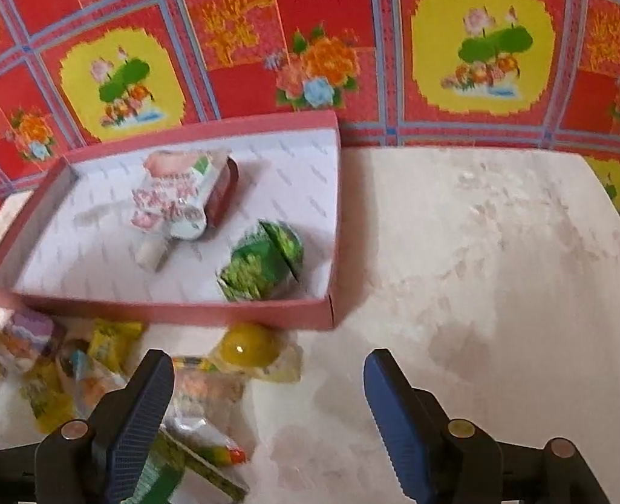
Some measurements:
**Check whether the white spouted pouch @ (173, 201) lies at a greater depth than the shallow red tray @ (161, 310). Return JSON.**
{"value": true}

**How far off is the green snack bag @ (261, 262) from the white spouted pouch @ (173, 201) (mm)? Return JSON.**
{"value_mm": 95}

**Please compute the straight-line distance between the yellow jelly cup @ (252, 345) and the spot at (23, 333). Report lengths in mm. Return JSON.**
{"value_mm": 166}

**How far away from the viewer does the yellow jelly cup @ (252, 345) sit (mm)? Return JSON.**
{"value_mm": 174}

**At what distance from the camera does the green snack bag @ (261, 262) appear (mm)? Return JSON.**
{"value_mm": 183}

